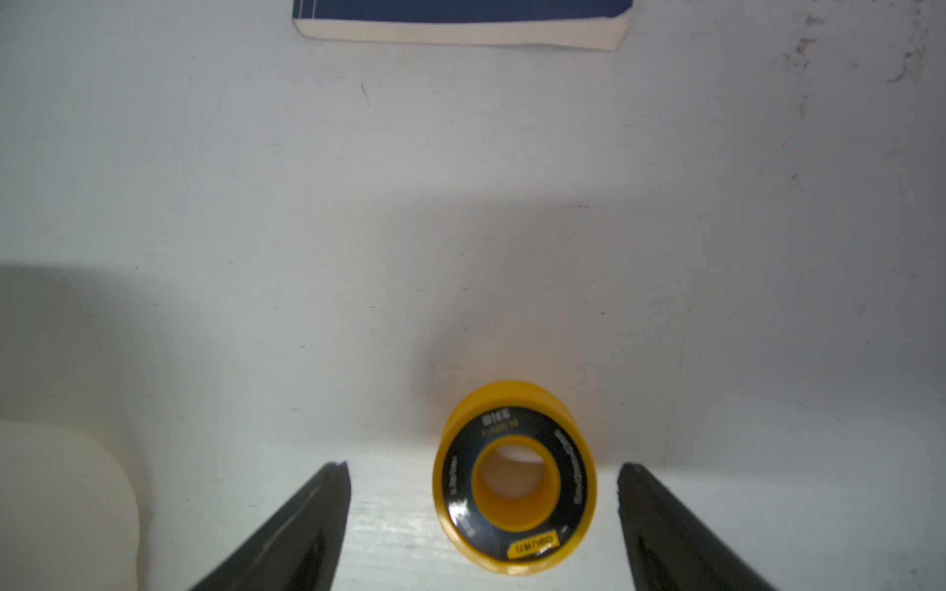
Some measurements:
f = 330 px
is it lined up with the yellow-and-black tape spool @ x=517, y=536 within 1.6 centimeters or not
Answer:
nope
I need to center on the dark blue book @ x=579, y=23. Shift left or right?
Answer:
right
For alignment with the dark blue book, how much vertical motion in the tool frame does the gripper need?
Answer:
up: 11.7 centimeters
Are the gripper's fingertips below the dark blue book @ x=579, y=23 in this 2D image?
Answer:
yep
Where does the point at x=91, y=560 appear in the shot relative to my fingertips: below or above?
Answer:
below
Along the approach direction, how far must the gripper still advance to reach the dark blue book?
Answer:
8.9 centimeters
